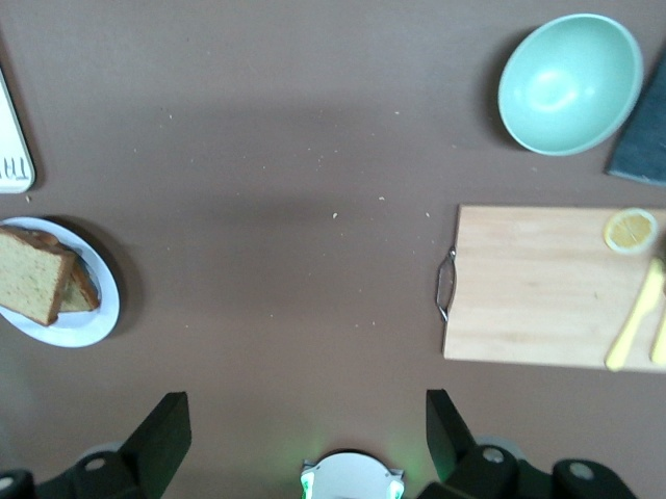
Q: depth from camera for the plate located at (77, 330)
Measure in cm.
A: 64.4 centimeters.
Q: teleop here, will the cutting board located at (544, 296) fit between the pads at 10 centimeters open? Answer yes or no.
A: No.
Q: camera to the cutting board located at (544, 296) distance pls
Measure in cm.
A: 54.4 centimeters.
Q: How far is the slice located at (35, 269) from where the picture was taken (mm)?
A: 548 millimeters.
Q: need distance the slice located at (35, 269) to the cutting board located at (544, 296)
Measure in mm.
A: 697 millimeters.
